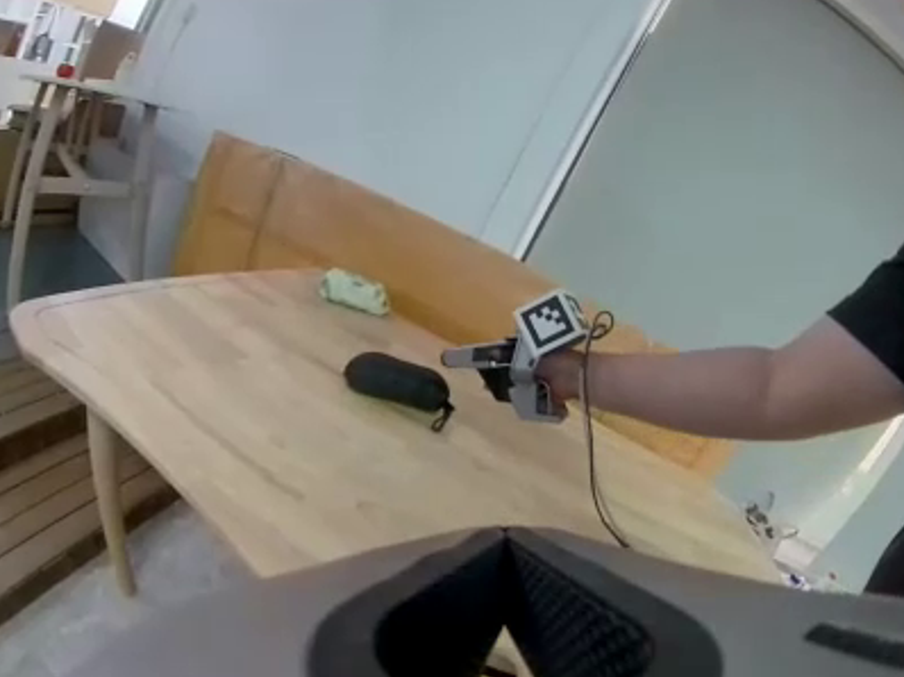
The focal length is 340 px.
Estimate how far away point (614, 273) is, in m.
1.02
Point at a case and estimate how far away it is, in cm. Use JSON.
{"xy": [398, 380], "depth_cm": 49.7}
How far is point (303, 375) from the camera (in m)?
0.46
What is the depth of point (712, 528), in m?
0.64
